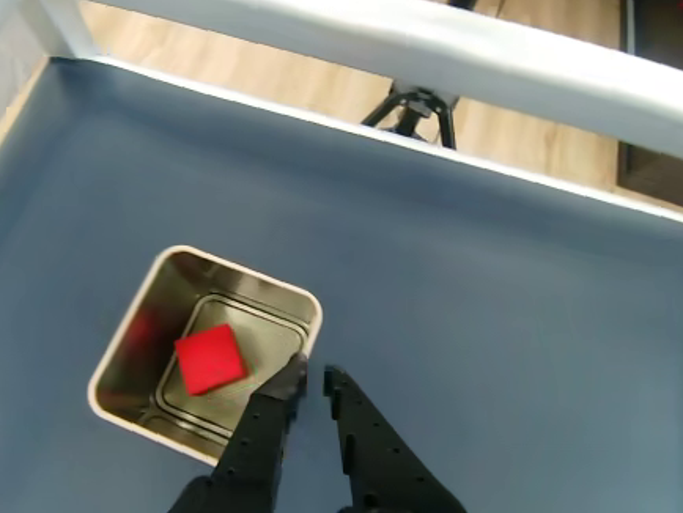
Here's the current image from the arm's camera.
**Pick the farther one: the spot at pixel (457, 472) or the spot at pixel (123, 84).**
The spot at pixel (123, 84)

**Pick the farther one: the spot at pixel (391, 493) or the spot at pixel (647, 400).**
The spot at pixel (647, 400)

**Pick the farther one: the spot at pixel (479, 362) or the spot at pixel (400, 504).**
The spot at pixel (479, 362)

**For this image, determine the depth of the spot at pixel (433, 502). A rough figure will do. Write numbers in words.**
Eight centimetres

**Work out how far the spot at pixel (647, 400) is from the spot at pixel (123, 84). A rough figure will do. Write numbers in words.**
Forty-three centimetres

